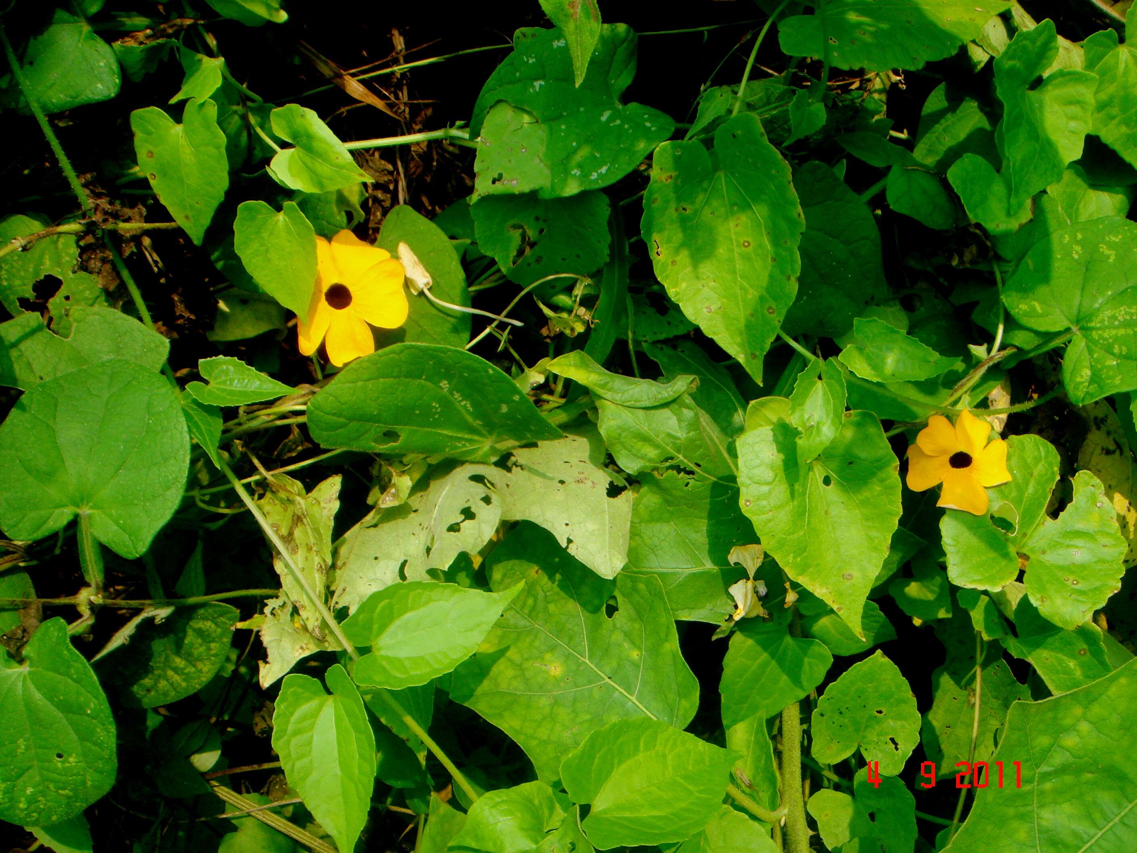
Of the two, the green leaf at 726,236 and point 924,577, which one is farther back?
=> point 924,577
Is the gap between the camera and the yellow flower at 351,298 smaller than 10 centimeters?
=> No.
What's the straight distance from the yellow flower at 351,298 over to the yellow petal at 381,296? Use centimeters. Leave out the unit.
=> 0.9
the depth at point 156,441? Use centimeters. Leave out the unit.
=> 25.8
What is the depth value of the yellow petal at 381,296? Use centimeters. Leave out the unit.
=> 28.6
